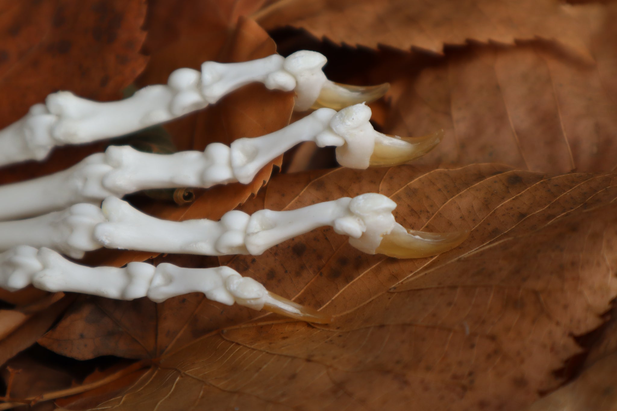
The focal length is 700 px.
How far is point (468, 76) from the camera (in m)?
0.14
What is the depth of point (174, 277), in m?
0.10
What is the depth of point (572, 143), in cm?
13.1
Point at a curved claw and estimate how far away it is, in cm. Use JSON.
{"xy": [419, 243], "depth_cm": 10.6}
